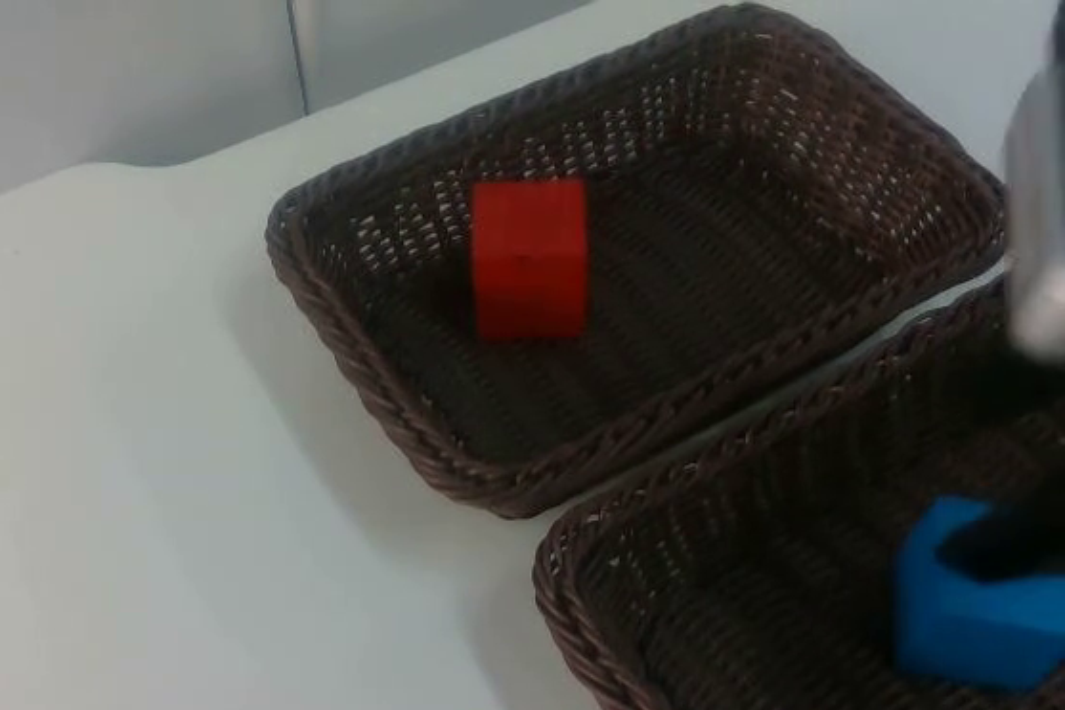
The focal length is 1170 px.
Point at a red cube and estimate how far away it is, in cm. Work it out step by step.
Pixel: (526, 224)
Endpoints: (527, 183), (532, 338)
Span in the image = √((532 - 527)² + (338 - 183)²) = 155 px
Actual span ≈ 6.7 cm
Distance from the camera = focal length × actual span / span in the image = 1170 × 6.7 / 155 = 50.6 cm
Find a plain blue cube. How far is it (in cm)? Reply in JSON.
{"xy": [995, 636], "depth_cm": 41.5}
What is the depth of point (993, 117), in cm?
63.4
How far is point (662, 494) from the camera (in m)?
0.44
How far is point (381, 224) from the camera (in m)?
0.54
